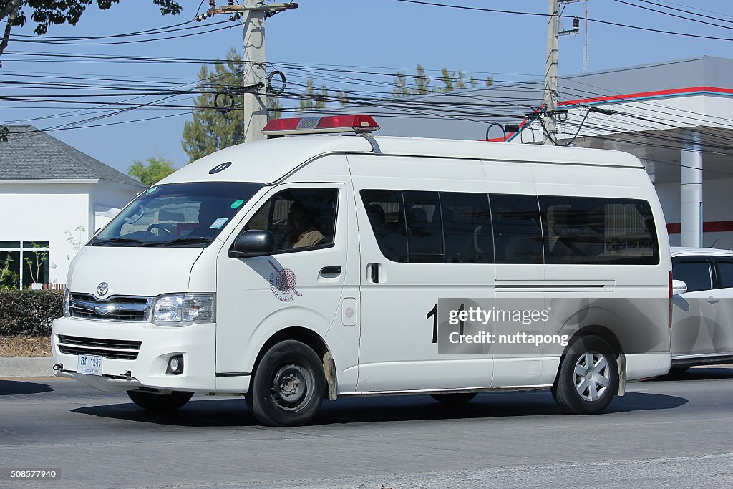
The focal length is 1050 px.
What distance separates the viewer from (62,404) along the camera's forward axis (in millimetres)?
11703

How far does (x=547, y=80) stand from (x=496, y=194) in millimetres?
17773

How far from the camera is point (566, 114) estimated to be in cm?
2934

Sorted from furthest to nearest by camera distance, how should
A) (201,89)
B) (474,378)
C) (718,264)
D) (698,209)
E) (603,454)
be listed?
(201,89), (698,209), (718,264), (474,378), (603,454)

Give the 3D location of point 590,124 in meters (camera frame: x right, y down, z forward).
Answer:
(7.33, -3.93, 34.16)

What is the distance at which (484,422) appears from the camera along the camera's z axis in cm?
1105

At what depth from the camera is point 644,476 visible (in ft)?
25.1

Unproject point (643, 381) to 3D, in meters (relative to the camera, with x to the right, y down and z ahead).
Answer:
(4.44, 2.20, 16.75)

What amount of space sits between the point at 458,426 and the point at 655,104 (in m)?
24.2

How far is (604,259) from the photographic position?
1184 cm

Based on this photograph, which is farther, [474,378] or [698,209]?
[698,209]

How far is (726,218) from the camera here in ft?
156

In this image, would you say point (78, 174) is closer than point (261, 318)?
No

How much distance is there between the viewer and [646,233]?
12266mm

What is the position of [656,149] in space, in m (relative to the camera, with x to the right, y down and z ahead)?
(10.31, -3.36, 37.25)

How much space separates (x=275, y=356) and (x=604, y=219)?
4.45m

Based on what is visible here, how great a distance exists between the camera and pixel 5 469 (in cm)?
732

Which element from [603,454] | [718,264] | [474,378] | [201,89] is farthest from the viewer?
[201,89]

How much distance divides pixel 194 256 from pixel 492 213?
349 centimetres

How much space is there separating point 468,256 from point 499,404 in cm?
288

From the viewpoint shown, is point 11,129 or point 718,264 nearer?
point 718,264

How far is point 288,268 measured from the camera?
9.81m

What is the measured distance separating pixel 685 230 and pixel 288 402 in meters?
27.3
